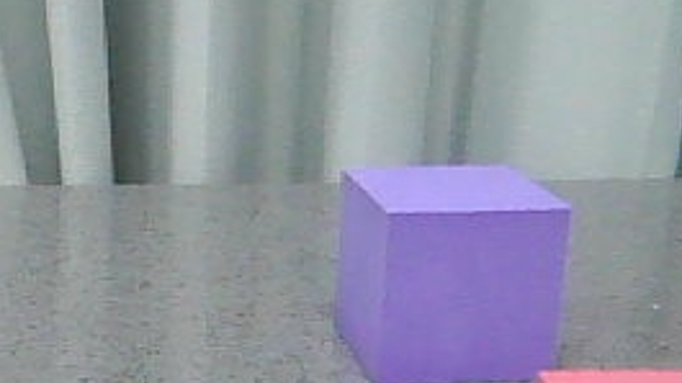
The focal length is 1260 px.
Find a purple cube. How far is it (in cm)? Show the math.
Pixel: (449, 250)
Edges: (341, 275), (562, 275)
Apparent span = 562 − 341 = 221 px
Actual span ≈ 7.7 cm
Depth = focal length × actual span / apparent span = 1260 × 7.7 / 221 = 43.9 cm
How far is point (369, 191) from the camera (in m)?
0.420
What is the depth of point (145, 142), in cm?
68.0
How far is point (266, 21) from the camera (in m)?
0.674
